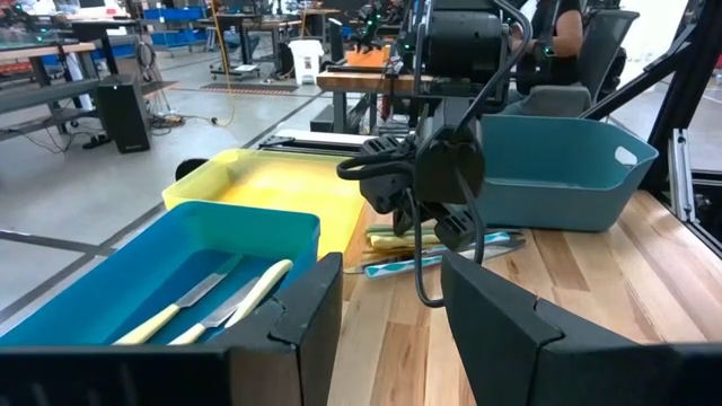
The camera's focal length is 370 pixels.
If the gripper sweeps from the far right of the camera view to the far left, does it pass the pale yellow handle seen at <141, 333> after or before passing its current position?
Answer:
after
Treating the image as a 2D array with row 0 at the bottom, is the pale yellow handle seen at <141, 333> in a lower-numbered row than the utensil handle seen at <279, 268>?
Answer:
yes
If the utensil handle seen at <279, 268> had been mistakenly moved to exactly where the pale yellow handle seen at <141, 333> is, which way would it need to go back in the image, left or right?
Answer:
right
Counting pixel rows from the top of the image, which of the pale yellow handle seen at <141, 333> or the utensil handle seen at <279, 268> has the higher row index?
Answer:
the pale yellow handle
